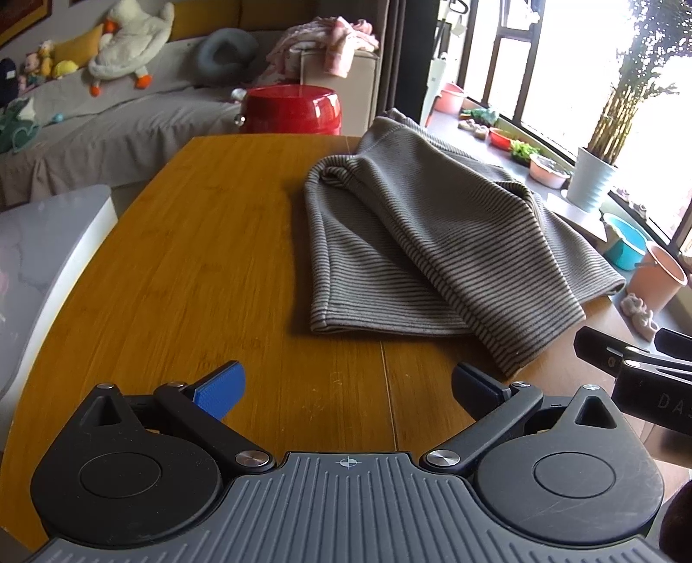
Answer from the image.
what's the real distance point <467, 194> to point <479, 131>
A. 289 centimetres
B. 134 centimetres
A.
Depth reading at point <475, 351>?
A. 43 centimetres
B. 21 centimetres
B.
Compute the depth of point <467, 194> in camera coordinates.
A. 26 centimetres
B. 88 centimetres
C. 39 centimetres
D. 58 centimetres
A.
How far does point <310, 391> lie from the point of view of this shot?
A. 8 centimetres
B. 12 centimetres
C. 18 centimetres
C.
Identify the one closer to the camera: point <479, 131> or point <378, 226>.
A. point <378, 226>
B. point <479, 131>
A.
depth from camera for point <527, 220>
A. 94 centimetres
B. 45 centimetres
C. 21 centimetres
C.
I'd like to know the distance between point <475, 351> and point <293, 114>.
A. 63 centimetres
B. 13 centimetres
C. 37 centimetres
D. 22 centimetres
A.
